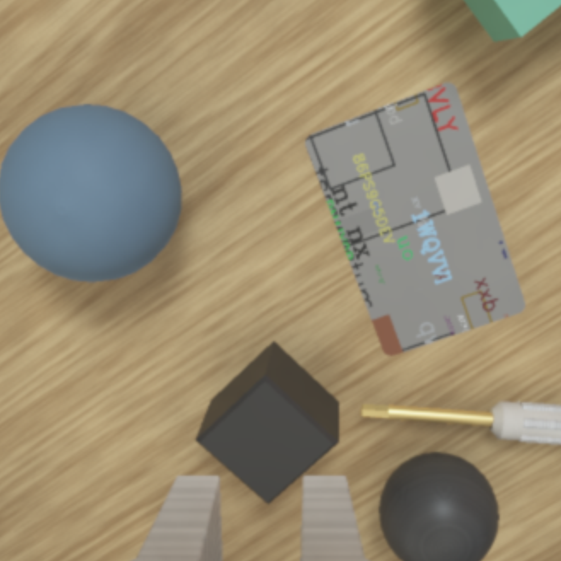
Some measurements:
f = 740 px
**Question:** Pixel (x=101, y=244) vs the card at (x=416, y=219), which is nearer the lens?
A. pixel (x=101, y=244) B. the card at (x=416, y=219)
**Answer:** A. pixel (x=101, y=244)

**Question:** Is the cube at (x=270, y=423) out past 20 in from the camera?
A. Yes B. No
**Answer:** B. No

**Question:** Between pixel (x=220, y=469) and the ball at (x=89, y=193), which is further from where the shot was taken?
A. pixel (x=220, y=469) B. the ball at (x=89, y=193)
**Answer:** A. pixel (x=220, y=469)

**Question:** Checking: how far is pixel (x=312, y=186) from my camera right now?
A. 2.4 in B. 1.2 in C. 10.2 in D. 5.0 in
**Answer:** C. 10.2 in

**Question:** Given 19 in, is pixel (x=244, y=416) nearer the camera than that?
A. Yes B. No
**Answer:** A. Yes

